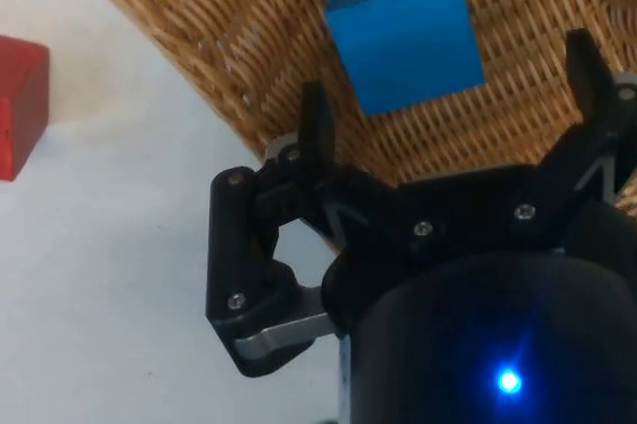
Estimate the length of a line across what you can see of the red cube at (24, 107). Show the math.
Actual size ≈ 5.9 cm
Opposite edges: (24, 41), (24, 164)
Apparent size = 164 − 41 = 123 px
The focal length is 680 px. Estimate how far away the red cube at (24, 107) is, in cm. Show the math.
Distance from the camera = focal length × actual size / apparent size = 680 × 5.9 / 123 = 32.6 cm
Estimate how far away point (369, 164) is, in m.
0.351
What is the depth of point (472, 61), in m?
0.257
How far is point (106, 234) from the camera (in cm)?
41.1
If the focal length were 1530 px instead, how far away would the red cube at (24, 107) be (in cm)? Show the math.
Distance from the camera = focal length × actual size / apparent size = 1530 × 5.9 / 123 = 73.4 cm
